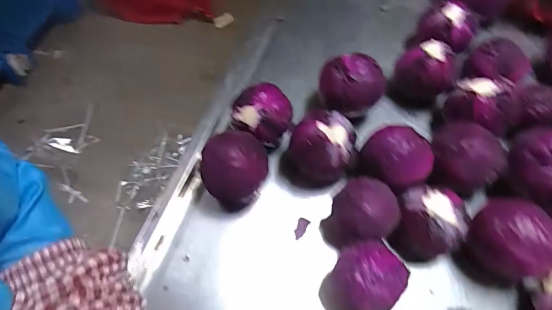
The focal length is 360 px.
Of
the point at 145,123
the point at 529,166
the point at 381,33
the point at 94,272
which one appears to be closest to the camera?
the point at 94,272

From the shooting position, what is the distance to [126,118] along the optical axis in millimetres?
1666

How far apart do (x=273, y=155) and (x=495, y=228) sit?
13.56 inches

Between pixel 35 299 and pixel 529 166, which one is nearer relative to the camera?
pixel 35 299

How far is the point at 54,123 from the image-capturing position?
150.9 cm

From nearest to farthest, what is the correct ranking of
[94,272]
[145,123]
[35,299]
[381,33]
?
[35,299], [94,272], [381,33], [145,123]

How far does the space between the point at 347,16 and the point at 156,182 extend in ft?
3.22

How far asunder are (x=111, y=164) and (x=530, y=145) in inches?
54.06

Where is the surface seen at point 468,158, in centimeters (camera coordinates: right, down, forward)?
(28.8, 0.5, 53.8)

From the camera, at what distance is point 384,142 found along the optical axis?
0.54 meters

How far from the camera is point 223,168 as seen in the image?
1.635 ft

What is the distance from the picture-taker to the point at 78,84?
1648mm

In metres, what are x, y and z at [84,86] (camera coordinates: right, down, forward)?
(-0.878, -0.317, 1.653)

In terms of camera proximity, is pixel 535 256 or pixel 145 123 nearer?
pixel 535 256

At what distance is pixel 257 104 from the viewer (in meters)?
0.56

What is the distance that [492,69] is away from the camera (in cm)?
69.8

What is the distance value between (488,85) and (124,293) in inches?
23.88

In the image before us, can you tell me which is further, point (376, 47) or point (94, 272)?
point (376, 47)

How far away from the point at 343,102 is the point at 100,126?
1447 millimetres

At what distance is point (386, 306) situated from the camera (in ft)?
1.51

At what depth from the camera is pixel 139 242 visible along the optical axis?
0.50 metres

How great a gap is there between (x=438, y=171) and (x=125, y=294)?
51.0 centimetres

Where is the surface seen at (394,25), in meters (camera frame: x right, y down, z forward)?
(0.275, -0.302, 0.836)
